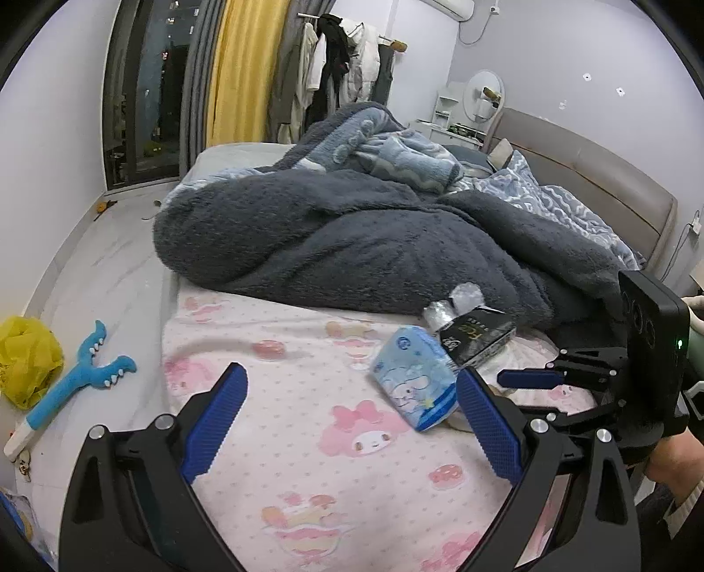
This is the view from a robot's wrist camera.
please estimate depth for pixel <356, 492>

14.6 cm, roughly.

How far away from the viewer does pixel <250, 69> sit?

The camera is 124.4 cm from pixel <250, 69>.

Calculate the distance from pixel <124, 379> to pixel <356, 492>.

Around 77.6 cm.

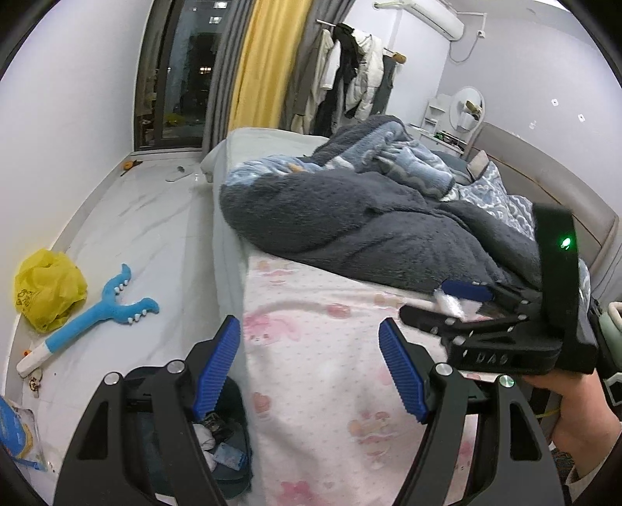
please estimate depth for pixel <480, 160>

130.5 cm, roughly.

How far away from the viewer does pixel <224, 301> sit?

The camera is 37.7 cm from pixel <224, 301>.

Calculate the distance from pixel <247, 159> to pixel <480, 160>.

Around 161.8 cm.

